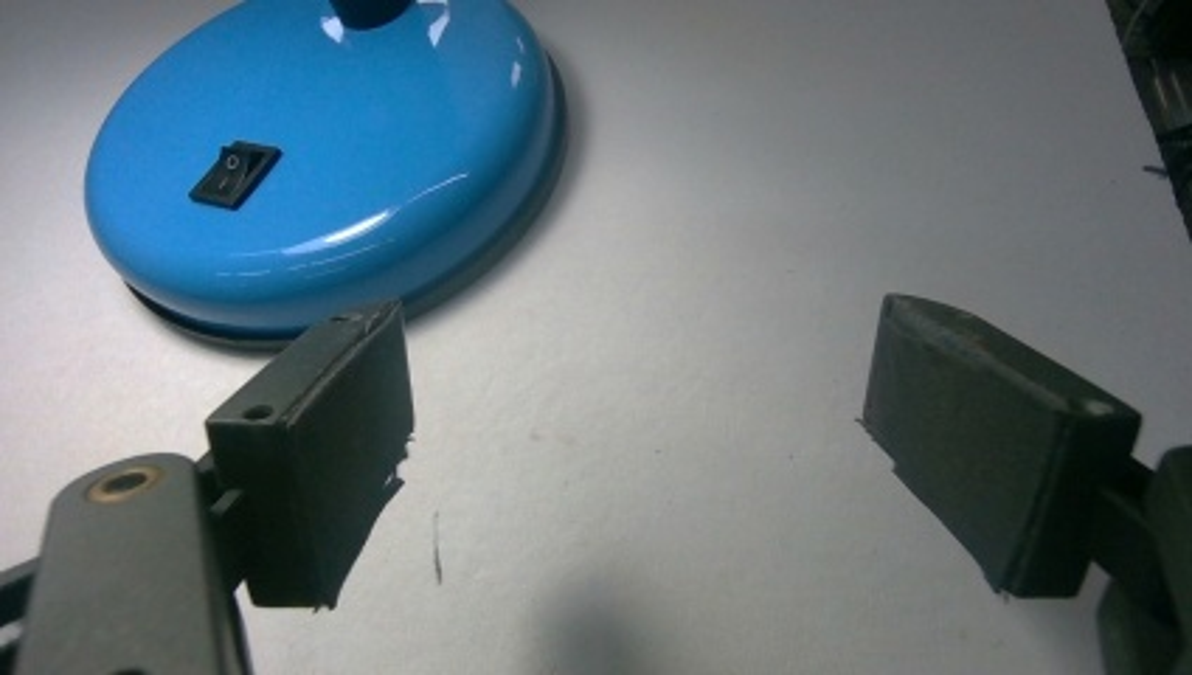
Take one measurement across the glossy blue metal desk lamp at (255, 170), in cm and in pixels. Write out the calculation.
True span ~ 13.0 cm
Endpoints: (88, 170), (558, 170)
Apparent span = 558 - 88 = 470 px
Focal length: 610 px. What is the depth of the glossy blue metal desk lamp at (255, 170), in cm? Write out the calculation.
Depth = focal length * true span / apparent span = 610 * 13.0 / 470 = 16.9 cm
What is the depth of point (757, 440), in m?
0.131
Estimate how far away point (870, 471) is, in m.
0.125
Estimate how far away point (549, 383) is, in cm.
14.4
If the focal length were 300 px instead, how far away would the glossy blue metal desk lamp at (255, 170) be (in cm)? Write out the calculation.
Depth = focal length * true span / apparent span = 300 * 13.0 / 470 = 8.3 cm
